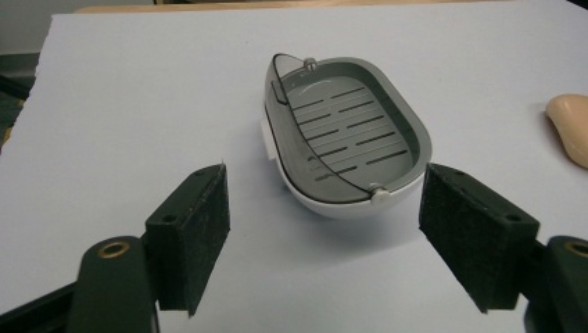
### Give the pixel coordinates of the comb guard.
comb guard not visible

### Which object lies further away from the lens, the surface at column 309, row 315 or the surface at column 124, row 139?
the surface at column 124, row 139

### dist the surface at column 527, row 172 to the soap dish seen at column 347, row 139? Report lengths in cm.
15.9 cm

